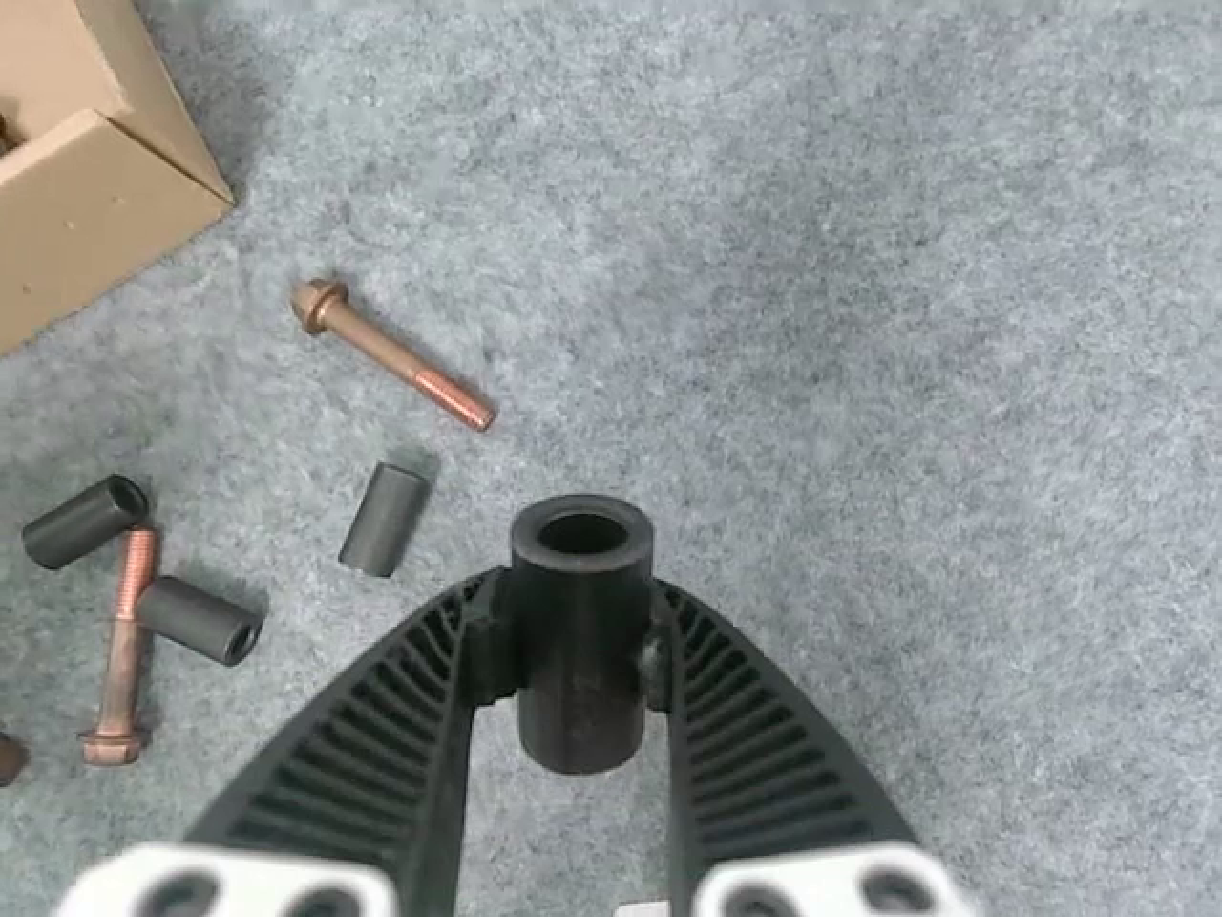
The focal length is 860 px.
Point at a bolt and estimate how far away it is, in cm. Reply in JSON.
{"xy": [319, 300], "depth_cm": 28.1}
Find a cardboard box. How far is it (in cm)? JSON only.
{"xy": [111, 180], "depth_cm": 25.4}
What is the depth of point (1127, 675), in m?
0.263
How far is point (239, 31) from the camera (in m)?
0.310
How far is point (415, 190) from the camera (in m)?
0.298
